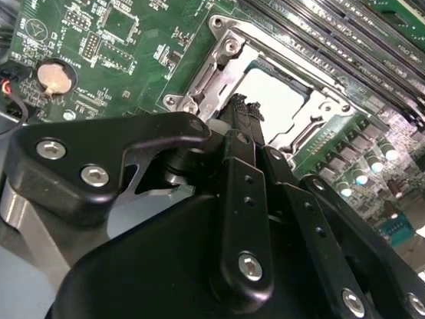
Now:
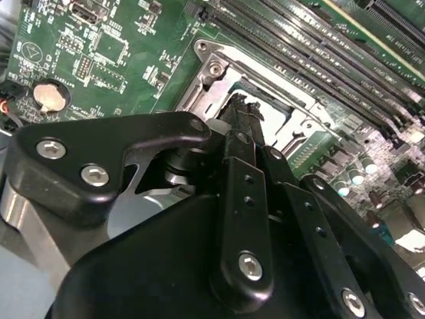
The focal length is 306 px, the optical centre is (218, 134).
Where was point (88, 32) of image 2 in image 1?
[96, 7]
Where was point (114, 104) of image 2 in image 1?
[123, 87]
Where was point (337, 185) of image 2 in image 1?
[355, 173]
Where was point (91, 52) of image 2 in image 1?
[99, 29]
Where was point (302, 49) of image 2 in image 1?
[323, 25]
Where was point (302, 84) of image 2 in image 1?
[322, 63]
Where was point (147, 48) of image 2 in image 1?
[159, 25]
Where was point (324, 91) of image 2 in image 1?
[344, 70]
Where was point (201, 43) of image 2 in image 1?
[216, 19]
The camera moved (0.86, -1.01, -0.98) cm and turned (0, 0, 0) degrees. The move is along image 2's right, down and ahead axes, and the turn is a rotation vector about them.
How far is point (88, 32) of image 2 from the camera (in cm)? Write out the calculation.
Same point in image 1: (96, 7)
Lens distortion: small
With the camera's turn undone = (96, 7) rotated by (0, 0, 0) degrees = (96, 7)
Disparity in y = 7 − 32 = -25 px
Pixels from centre = 7 − 134 = -127 px
Depth = (focal length × move down − pixels from centre × move ahead) / disparity = (306 × (-1.01) − (-127) × (-0.98)) / (-25) = (-309.06 − 124.46) / (-25) = -433.52 / (-25) = 17.3 cm
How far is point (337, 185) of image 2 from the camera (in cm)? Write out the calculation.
Same point in image 1: (355, 173)
Lens distortion: small
With the camera's turn undone = (355, 173) rotated by (0, 0, 0) degrees = (355, 173)
Disparity in x = 355 − 337 = 18 px
Pixels from centre = 355 − 218 = 137 px
Depth = (focal length × move right − pixels from centre × move ahead) / disparity = (306 × 0.86 − 137 × (-0.98)) / 18 = (263.16 − (-134.26)) / 18 = 397.42 / 18 = 22.1 cm
